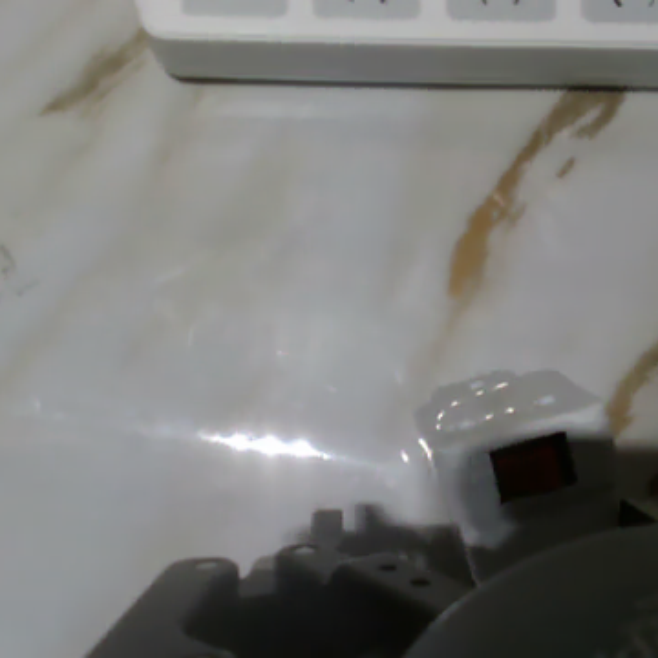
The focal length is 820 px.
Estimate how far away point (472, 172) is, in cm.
28.5
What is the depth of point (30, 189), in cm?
29.1
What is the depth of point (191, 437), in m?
0.275
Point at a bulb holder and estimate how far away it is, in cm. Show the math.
Position in the image: (518, 457)
Edge pixels: (443, 491), (608, 425)
Apparent size = √((608 − 443)² + (491 − 425)²) = 178 px
Physical size ≈ 4.3 cm
Distance from the camera = focal length × physical size / apparent size = 820 × 4.3 / 178 = 19.8 cm
